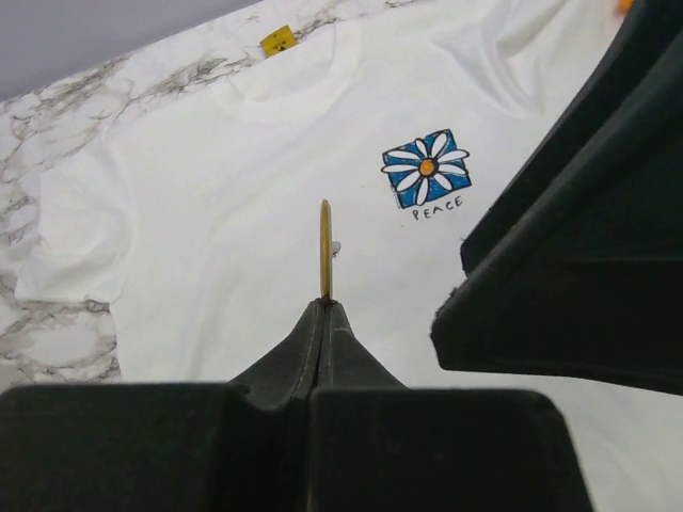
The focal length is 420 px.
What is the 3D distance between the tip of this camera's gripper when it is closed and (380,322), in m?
0.234

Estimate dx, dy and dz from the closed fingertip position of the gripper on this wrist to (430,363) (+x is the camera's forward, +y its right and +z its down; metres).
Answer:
(0.210, 0.081, 0.069)

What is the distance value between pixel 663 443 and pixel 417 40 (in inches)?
17.72

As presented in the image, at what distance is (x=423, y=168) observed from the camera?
0.421 meters

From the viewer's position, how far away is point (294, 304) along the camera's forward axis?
1.295 ft

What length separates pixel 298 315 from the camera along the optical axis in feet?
1.282

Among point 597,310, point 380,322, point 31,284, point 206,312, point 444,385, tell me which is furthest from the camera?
point 31,284

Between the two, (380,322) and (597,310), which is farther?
(380,322)

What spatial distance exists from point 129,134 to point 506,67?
1.420 feet

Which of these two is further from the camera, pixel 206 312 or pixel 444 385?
pixel 206 312

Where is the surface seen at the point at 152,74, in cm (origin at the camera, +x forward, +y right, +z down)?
(52.2, -24.2, -23.6)

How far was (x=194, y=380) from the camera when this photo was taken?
0.387 metres

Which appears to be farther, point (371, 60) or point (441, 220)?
point (371, 60)

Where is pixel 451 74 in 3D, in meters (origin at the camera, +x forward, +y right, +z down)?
(0.447, 0.116, -0.201)

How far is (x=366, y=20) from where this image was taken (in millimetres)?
494

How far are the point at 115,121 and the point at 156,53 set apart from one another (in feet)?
0.348

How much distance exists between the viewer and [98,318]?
42.4 cm

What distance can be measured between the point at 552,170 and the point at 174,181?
1.409 feet

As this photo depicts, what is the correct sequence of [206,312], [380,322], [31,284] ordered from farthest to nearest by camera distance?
[31,284] > [206,312] > [380,322]

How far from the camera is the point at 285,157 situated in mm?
450

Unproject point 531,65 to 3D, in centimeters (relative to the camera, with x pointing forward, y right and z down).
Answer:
(43.4, 19.7, -20.5)

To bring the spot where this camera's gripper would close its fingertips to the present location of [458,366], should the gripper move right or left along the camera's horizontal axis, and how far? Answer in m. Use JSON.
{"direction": "right", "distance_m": 0.032}

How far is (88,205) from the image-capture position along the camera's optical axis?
1.539ft

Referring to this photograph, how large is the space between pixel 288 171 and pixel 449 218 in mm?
174

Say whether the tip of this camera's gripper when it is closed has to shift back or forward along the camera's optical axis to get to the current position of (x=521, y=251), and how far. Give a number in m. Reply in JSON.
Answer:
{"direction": "back", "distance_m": 0.070}

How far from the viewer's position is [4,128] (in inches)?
20.85

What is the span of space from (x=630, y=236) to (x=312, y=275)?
341 mm
